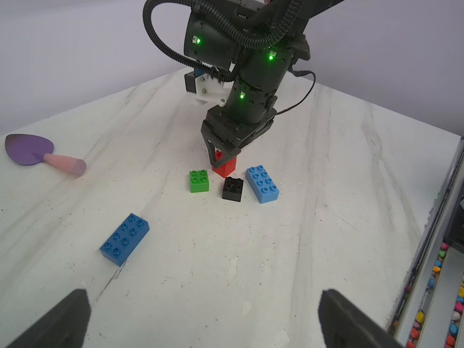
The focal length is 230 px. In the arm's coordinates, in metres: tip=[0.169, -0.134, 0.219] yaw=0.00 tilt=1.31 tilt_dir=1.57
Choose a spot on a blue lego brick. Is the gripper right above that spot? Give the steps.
Blue lego brick: at (130, 232)
Where the gripper would land: below the picture
Gap right in the picture ≈ -0.110 m
Gap up in the picture ≈ 0.154 m
Picture right, in the arm's axes = (cos(yaw), sin(yaw)) = (cos(0.00), sin(0.00)) = (1.000, 0.000)
Picture up, in the arm's axes = (-sin(yaw), cos(yaw)) = (0.000, 1.000)
Move = gap right × picture right + gap up × picture up = -0.110 × (1.000, 0.000) + 0.154 × (0.000, 1.000) = (-0.110, 0.154) m
New position = tip + move = (0.169, -0.134) + (-0.110, 0.154) = (0.059, 0.020) m
Length of the move = √((-0.110)² + 0.154²) = 0.189 m
Lined up (within 0.02 m)? 0.189 ≥ 0.02, so no
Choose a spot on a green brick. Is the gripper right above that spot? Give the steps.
Green brick: at (197, 176)
Where the gripper would land: below the picture
Gap right in the picture ≈ -0.019 m
Gap up in the picture ≈ 0.266 m
Picture right, in the arm's axes = (cos(yaw), sin(yaw)) = (cos(0.00), sin(0.00)) = (1.000, 0.000)
Picture up, in the arm's axes = (-sin(yaw), cos(yaw)) = (0.000, 1.000)
Move = gap right × picture right + gap up × picture up = -0.019 × (1.000, 0.000) + 0.266 × (0.000, 1.000) = (-0.019, 0.266) m
New position = tip + move = (0.169, -0.134) + (-0.019, 0.266) = (0.150, 0.132) m
Length of the move = √((-0.019)² + 0.266²) = 0.267 m
Lined up (within 0.02 m)? 0.267 ≥ 0.02, so no
